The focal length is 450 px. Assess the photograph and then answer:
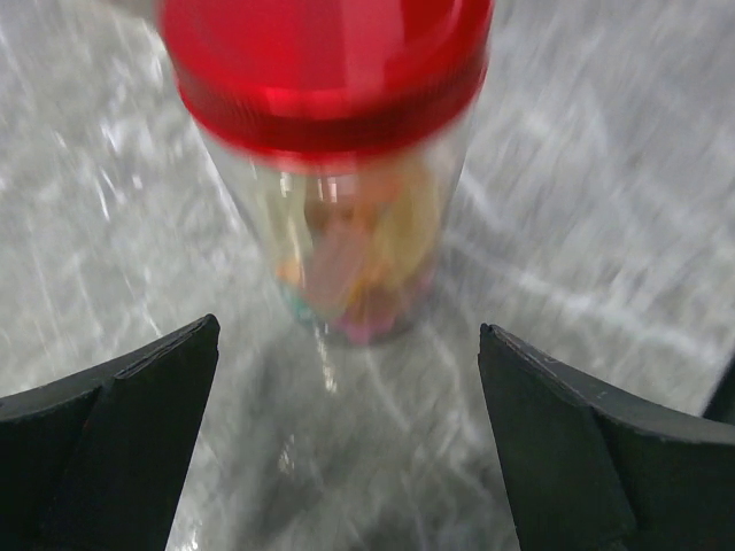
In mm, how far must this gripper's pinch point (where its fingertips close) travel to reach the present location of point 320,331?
37

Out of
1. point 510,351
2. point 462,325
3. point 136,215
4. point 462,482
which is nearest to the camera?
point 510,351

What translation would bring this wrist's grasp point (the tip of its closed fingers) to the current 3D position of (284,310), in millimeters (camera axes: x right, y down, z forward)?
(-28, -4, 39)

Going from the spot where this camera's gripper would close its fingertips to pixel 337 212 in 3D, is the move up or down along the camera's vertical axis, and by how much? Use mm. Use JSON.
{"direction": "up", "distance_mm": 32}

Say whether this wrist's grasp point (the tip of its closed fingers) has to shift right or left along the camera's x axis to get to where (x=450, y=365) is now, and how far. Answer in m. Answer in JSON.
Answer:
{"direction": "right", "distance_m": 0.039}

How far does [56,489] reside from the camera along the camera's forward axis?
7.2cm

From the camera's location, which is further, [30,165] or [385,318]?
[30,165]

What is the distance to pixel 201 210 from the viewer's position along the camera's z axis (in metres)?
0.211

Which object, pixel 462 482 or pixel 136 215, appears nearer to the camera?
pixel 462 482

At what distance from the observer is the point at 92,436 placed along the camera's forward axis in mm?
81

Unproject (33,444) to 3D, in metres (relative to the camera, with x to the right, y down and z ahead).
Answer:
(-0.050, 0.025, 0.067)

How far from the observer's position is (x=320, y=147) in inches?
2.93

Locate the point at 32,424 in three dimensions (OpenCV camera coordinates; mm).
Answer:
(-50, 22, 67)

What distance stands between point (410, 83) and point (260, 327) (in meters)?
0.135

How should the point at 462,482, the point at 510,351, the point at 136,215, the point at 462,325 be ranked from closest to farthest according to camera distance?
the point at 510,351 → the point at 462,482 → the point at 462,325 → the point at 136,215

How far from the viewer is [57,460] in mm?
72

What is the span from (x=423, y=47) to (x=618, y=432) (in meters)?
0.068

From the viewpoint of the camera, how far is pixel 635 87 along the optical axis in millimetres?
239

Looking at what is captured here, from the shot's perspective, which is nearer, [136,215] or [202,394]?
[202,394]

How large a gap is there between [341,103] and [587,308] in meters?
0.156

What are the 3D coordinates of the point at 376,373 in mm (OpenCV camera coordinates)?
(4, 37, 176)

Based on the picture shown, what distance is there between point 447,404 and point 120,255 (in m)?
0.156

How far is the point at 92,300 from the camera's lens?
0.192 m

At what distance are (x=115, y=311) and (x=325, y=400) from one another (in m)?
0.098

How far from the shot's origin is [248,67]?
0.234 ft

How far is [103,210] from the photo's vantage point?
0.212 meters
